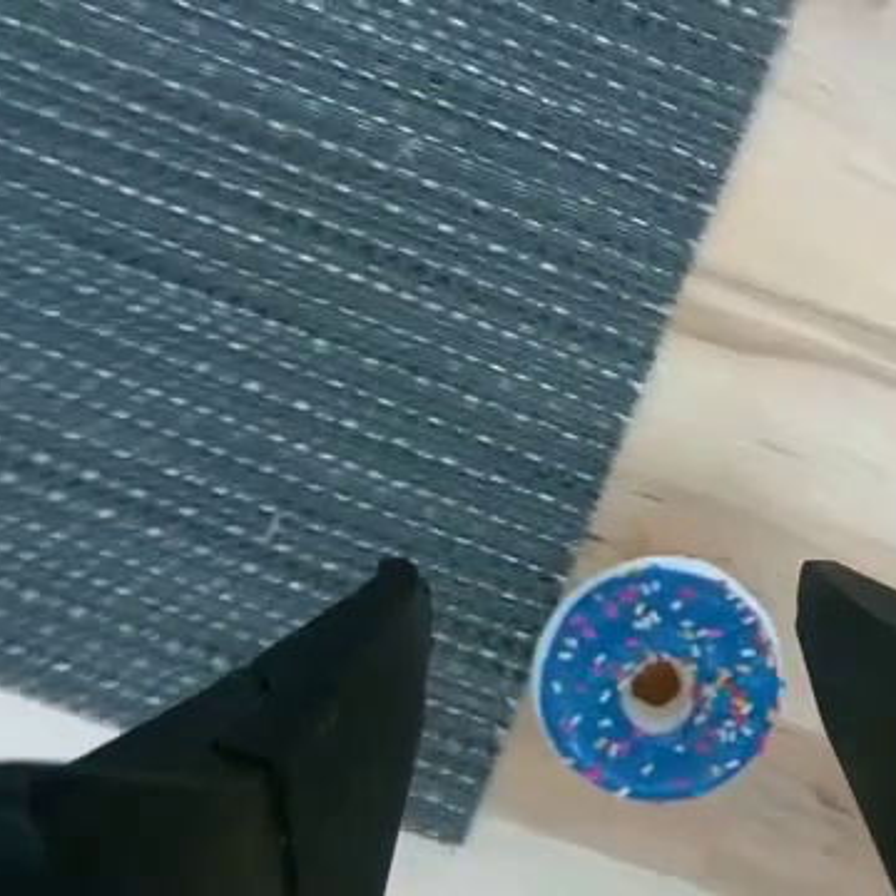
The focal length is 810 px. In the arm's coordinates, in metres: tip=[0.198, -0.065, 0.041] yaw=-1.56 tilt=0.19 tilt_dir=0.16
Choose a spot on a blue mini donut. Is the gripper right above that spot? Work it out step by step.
Blue mini donut: pixel (655, 611)
Going straight down, the gripper lands at: (605, 497)
Gap right in the image ≈ 0.009 m
Gap up in the image ≈ -0.018 m
Image right, in the arm's axes = (cos(yaw), sin(yaw)) = (cos(-1.56), sin(-1.56)) = (0.011, -1.000)
Image up, in the arm's axes = (-sin(yaw), cos(yaw)) = (1.000, 0.011)
Move = gap right × image right + gap up × image up = 0.009 × (0.011, -1.000) + (-0.018) × (1.000, 0.011) = (-0.018, -0.009) m
New position = tip + move = (0.198, -0.065) + (-0.018, -0.009) = (0.180, -0.074) m
Distance to move = √((-0.018)² + (-0.009)²) = 0.02012 m
Lined up (within 0.02 m)? 0.02012 ≥ 0.02, so no
